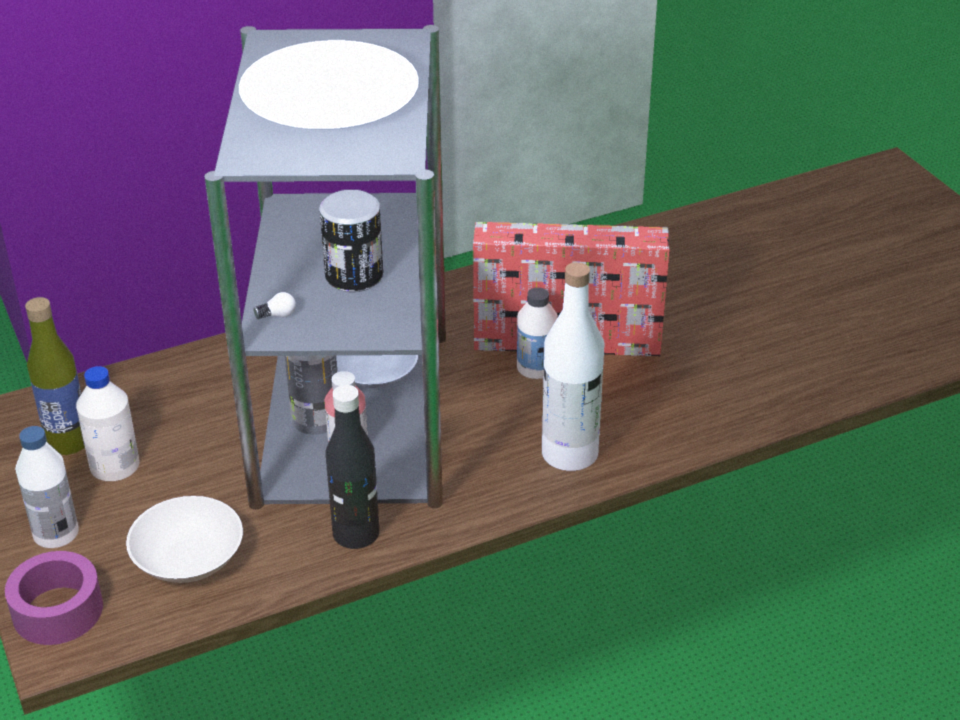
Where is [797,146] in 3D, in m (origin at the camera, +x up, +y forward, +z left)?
(0.539, 3.985, -0.801)

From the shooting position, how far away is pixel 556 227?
7.250 ft

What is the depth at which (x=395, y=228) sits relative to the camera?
2093 mm

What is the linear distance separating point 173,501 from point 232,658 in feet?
2.525

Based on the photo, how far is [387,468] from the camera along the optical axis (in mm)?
2092

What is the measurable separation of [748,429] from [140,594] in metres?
0.838

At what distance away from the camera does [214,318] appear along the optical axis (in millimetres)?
3278

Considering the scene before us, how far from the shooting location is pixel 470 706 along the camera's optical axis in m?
2.612

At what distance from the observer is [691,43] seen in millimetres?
4416

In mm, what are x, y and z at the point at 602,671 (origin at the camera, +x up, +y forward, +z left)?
(-526, 2668, -207)

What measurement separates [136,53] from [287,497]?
115.4cm

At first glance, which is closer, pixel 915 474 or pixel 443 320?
pixel 443 320

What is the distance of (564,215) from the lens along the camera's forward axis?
3.690 m

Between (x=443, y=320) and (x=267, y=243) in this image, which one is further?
(x=443, y=320)

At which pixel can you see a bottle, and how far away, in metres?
[351,475], 1.908 metres

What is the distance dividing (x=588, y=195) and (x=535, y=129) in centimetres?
25.7

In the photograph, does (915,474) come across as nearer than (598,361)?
No

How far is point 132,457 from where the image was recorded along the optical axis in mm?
2085
